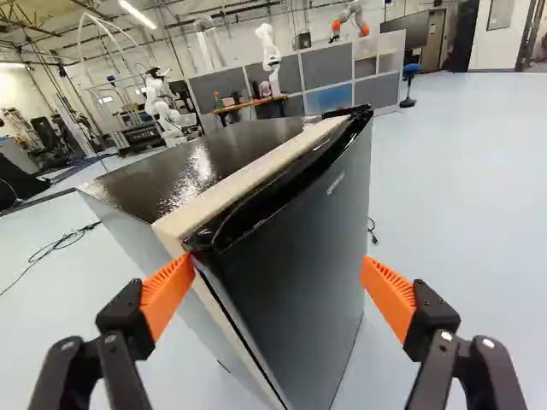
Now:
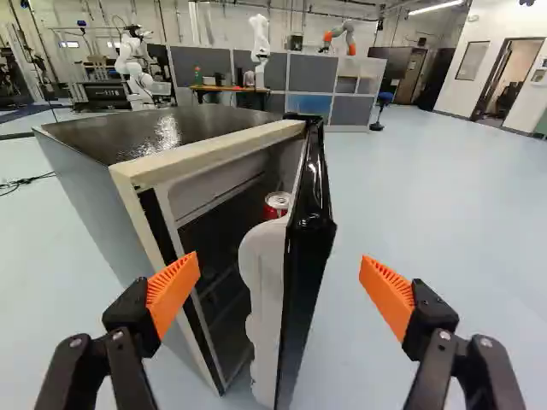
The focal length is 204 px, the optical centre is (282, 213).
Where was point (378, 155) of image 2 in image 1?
[417, 133]
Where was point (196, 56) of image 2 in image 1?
[212, 82]
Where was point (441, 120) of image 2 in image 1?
[480, 78]
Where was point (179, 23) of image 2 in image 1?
[192, 56]
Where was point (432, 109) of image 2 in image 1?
[467, 69]
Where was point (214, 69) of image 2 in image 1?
[231, 89]
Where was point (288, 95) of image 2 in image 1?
[305, 94]
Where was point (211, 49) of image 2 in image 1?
[225, 71]
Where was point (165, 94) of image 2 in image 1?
[192, 124]
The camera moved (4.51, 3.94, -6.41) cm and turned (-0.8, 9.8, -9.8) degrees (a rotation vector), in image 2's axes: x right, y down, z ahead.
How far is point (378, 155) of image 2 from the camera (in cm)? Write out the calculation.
Same point in image 1: (417, 133)
Lens distortion: small
Without the rotation = (417, 133) rotated by (0.8, -9.8, 9.8) degrees = (383, 157)
Parallax in x = 383 - 378 = 5 px, too small to triangulate
Depth ≈ 296.6 cm
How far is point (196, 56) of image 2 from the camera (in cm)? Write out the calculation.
Same point in image 1: (212, 82)
Lens distortion: small
Without the rotation = (212, 82) rotated by (0.8, -9.8, 9.8) degrees = (196, 55)
Parallax in y = 55 - 56 = -1 px, too small to triangulate
Depth ≈ 261.6 cm
